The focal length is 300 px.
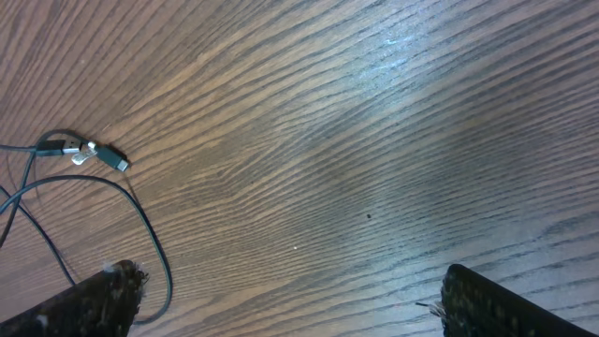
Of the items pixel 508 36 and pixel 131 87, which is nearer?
pixel 508 36

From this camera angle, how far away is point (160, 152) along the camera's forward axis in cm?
23.3

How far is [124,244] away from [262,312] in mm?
147

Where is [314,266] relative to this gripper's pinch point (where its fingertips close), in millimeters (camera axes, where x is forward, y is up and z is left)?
(112, -33, -12)

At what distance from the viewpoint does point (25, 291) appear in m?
0.38

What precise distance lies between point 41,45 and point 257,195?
22.8 cm

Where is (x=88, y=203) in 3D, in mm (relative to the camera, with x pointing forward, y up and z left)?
(285, -34, 197)

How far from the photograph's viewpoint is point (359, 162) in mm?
176

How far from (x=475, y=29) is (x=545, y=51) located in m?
0.03

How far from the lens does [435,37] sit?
0.15 meters

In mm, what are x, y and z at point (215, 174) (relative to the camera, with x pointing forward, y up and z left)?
(218, -5, 58)

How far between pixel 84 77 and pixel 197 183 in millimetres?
130

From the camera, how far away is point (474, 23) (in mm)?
139

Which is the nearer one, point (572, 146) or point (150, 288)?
point (572, 146)

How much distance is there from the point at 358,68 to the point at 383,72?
13 mm

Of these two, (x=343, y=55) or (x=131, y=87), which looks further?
(x=131, y=87)

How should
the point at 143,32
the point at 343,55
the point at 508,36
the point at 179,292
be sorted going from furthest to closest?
the point at 179,292
the point at 143,32
the point at 343,55
the point at 508,36

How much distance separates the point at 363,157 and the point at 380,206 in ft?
0.10

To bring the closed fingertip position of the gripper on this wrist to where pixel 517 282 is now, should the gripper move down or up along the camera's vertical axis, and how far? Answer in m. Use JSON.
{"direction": "down", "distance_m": 0.027}

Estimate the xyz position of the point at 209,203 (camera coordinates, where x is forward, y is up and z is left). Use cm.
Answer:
(22.8, -2.7, 6.6)

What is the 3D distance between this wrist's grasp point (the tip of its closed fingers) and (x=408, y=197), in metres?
0.10

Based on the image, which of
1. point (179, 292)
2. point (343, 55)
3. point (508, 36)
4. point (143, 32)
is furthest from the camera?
point (179, 292)

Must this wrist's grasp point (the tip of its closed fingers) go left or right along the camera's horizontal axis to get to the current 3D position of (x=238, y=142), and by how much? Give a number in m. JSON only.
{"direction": "left", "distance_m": 0.039}

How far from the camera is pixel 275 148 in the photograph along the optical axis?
0.20m

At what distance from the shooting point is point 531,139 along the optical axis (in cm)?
14.2

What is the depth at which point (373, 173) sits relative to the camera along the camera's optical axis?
0.17 m

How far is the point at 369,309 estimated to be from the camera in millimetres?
200
